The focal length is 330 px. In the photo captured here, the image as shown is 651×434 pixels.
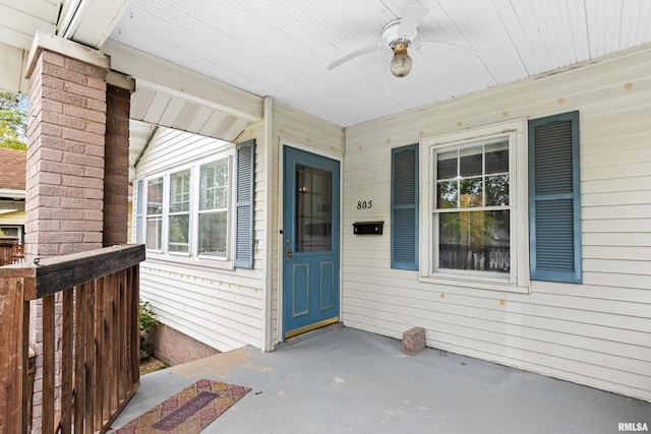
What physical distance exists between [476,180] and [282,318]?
8.49ft

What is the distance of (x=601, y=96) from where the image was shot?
2715 millimetres

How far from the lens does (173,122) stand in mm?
3430

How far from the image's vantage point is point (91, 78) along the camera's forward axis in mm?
2369

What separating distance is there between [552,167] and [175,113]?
360 cm

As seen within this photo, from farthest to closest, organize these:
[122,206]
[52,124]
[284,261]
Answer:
[284,261] → [122,206] → [52,124]

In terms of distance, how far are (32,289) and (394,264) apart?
3345 mm

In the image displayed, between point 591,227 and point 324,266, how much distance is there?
2.74 meters

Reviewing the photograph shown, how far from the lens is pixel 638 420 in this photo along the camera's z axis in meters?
2.22

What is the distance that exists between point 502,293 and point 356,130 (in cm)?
261

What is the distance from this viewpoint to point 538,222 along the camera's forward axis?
2959 millimetres

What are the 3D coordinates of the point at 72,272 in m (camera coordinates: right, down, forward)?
(-1.10, 0.24, 1.43)

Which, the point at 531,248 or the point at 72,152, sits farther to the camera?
the point at 531,248

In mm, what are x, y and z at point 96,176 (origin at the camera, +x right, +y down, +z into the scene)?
(-1657, -294, 2361)

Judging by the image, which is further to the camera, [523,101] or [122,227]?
[523,101]

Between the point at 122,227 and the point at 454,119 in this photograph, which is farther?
the point at 454,119

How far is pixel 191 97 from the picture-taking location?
3098mm

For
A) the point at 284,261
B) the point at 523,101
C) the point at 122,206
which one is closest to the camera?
the point at 122,206

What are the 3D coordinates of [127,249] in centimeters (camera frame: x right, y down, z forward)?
(-129, 21, 212)

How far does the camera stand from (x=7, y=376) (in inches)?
42.6

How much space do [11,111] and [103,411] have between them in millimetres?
14492

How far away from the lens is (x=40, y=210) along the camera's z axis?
210 cm

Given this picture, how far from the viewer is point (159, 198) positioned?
5840 millimetres
